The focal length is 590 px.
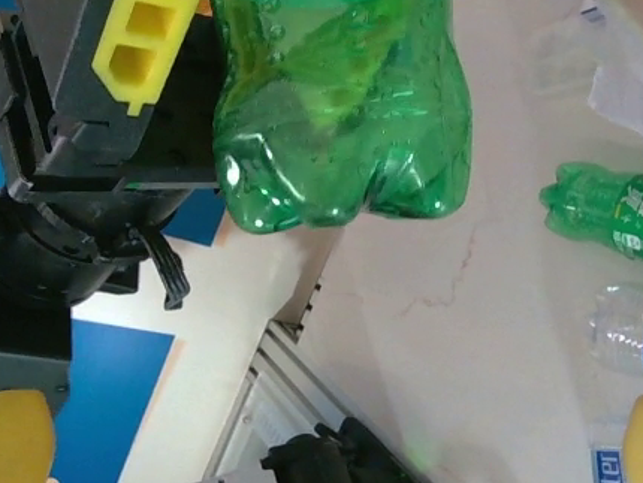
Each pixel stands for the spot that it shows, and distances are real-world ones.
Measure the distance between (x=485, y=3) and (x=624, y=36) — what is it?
0.519 m

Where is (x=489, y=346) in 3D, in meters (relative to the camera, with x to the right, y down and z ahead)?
(0.152, 0.094, 0.534)

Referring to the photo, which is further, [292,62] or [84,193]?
[84,193]

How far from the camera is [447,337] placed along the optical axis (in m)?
0.575

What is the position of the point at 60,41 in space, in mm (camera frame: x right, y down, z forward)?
(-56, -43, 125)

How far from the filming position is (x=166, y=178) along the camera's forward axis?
0.561ft

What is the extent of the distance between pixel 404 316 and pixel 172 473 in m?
0.424

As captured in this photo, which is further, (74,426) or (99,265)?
(74,426)

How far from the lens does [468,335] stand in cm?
55.5

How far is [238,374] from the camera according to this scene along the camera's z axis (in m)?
0.829

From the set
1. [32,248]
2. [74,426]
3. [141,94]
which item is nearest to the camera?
[141,94]

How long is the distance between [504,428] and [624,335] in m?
0.160

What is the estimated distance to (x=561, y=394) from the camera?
0.471m

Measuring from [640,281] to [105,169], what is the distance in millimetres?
416

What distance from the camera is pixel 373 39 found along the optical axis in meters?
0.117

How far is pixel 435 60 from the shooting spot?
12.1 cm

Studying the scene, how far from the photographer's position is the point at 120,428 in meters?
0.750

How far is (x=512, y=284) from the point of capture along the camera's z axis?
0.531m

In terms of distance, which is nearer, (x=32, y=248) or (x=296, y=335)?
(x=32, y=248)

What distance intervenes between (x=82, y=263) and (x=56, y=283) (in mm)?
21

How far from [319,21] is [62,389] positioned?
0.215 m

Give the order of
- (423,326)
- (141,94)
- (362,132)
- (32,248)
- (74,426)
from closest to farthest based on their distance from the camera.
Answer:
(362,132) < (141,94) < (32,248) < (423,326) < (74,426)

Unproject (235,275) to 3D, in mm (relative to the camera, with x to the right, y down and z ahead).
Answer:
(-112, 44, 771)
